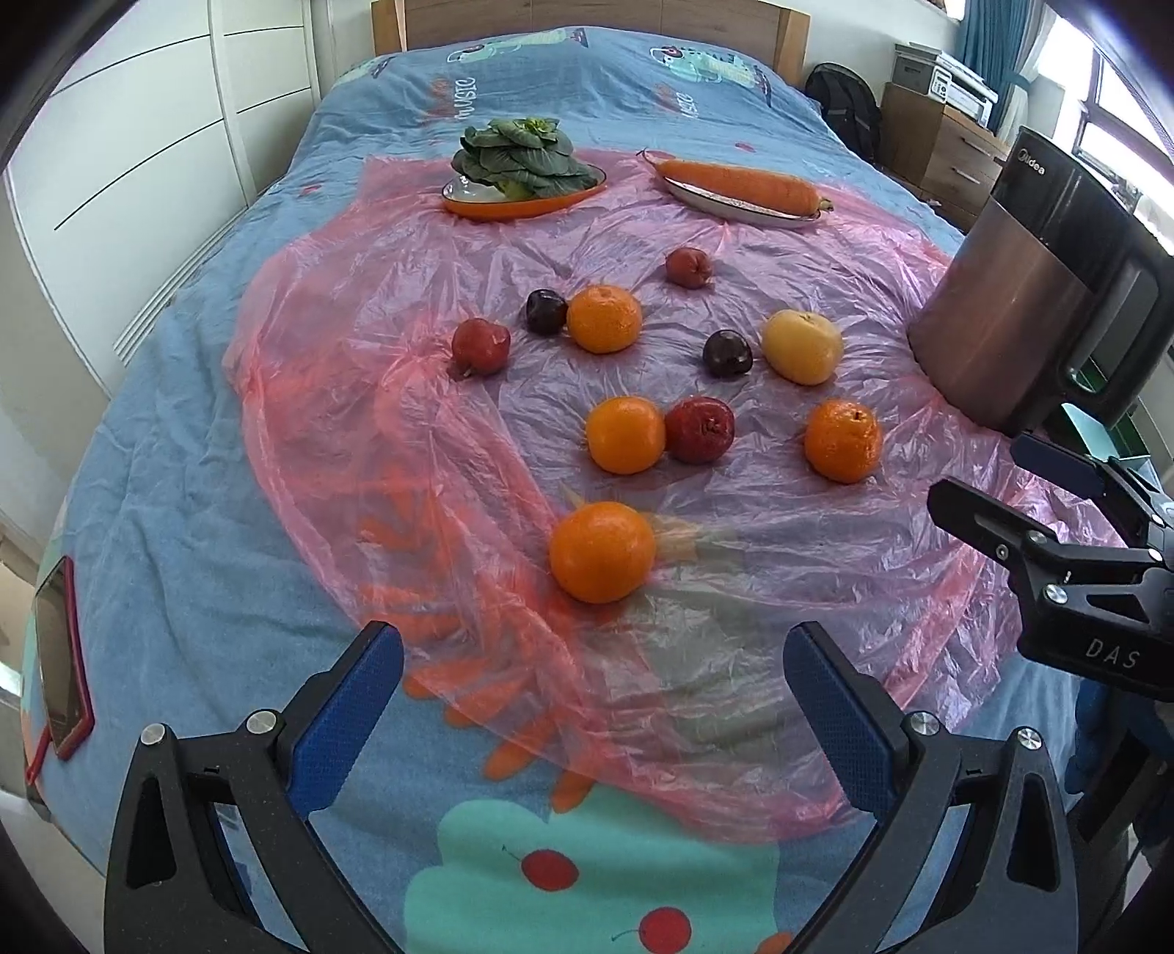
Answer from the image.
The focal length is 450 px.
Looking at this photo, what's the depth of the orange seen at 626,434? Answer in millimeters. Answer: 202 millimeters, roughly.
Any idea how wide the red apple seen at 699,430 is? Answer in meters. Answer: About 0.034 meters, judging by the image.
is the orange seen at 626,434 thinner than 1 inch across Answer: no
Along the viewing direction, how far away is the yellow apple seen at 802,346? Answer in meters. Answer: Approximately 0.235 meters.
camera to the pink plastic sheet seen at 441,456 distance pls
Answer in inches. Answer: Estimated at 7.8 inches.
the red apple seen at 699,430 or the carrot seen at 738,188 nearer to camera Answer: Should be the red apple.
